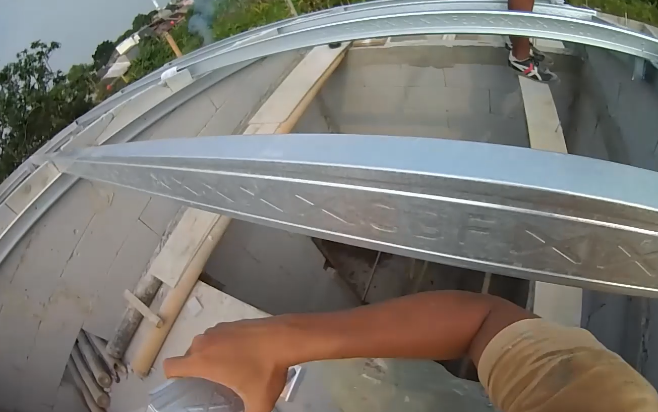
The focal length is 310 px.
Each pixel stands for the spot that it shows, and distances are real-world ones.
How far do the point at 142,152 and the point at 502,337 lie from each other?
1.401 ft

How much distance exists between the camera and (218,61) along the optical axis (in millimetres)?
1341

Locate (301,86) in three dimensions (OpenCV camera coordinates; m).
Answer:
(-0.152, -0.649, 1.588)

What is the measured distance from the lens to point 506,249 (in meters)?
0.151

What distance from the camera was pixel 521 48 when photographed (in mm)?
1065

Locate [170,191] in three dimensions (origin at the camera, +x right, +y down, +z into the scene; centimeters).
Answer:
(-18.4, -1.8, 32.6)

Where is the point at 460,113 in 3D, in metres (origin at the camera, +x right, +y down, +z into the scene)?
(0.880, -0.624, 1.893)

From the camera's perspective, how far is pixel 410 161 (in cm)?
15.2

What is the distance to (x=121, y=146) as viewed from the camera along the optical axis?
1.188 ft

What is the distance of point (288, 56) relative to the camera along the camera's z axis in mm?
1919

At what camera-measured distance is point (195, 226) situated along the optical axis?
1.199 m

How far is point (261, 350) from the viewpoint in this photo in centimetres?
24.9

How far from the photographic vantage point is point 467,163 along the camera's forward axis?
141 mm
